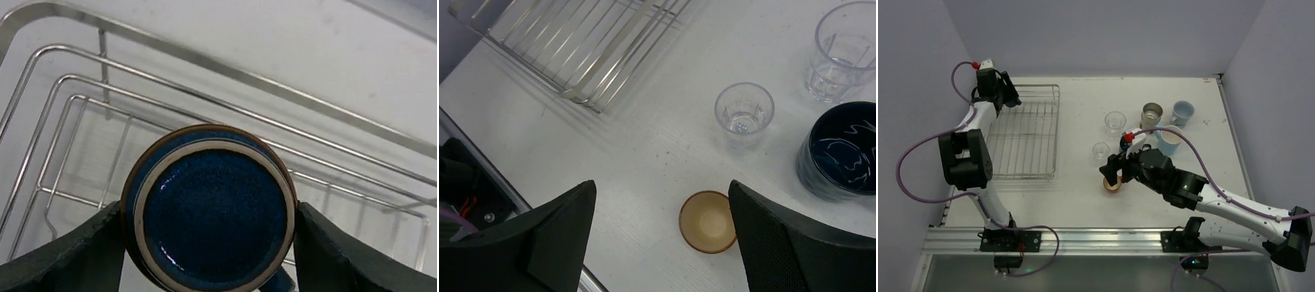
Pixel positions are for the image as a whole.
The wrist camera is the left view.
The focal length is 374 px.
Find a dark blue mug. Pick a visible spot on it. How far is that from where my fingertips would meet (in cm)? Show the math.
Where the fingertips would meet: at (209, 228), depth ≈ 14.8 cm
Dark blue mug: at (209, 211), depth ≈ 12.0 cm
Ahead = object depth - fingertip depth = 12.0 - 14.8 = -2.8 cm
Right of the fingertips ≈ 0.2 cm
Down from the fingertips ≈ -1.0 cm
Straight-line distance = √(ahead² + right² + down²) = √((-2.8)² + 0.2² + (-1.0)²) = 3.0 cm
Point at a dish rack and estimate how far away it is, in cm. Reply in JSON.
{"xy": [51, 77], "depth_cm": 26.4}
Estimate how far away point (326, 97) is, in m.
0.309
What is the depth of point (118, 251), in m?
0.133
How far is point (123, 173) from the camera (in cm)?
26.8
